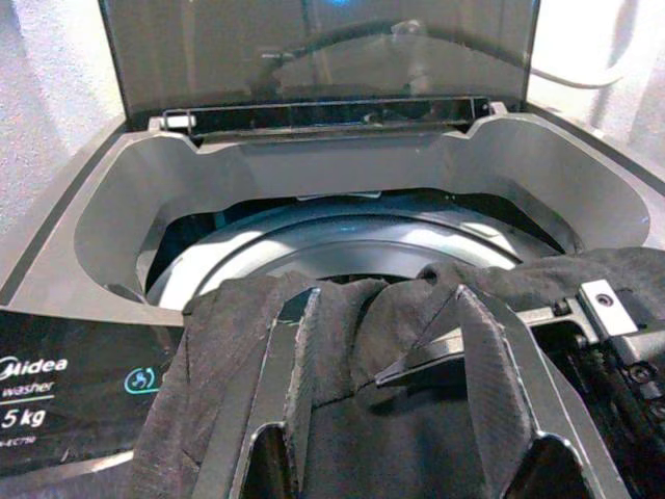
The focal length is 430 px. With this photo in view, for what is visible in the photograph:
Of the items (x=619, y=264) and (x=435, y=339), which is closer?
(x=435, y=339)

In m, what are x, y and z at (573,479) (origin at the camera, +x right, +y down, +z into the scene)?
(0.035, 0.034, 0.062)

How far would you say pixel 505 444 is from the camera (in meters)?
0.074

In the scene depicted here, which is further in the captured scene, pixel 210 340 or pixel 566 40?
pixel 566 40

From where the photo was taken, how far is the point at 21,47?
51.4 centimetres

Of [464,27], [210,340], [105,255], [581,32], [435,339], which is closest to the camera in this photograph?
[435,339]

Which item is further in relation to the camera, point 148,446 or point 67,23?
point 67,23

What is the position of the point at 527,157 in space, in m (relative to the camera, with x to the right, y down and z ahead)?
(0.189, -0.093, 0.419)

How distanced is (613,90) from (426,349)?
2.436 feet

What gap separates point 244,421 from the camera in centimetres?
6.9

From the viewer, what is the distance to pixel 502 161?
1.432ft

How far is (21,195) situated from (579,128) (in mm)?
599

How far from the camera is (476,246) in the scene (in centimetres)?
48.2

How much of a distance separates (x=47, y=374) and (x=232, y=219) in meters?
0.317

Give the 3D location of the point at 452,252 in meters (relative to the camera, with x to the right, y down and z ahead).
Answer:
(0.136, 0.002, 0.500)

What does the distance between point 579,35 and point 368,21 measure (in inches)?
16.04

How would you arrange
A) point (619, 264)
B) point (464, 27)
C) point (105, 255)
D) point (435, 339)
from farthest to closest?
point (464, 27)
point (105, 255)
point (619, 264)
point (435, 339)

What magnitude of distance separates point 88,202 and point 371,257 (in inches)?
13.30

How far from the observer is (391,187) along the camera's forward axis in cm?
46.4

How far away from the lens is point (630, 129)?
72.3 cm

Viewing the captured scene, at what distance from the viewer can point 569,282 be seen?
197 mm

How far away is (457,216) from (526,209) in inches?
3.48

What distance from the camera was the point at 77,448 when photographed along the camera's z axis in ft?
0.504
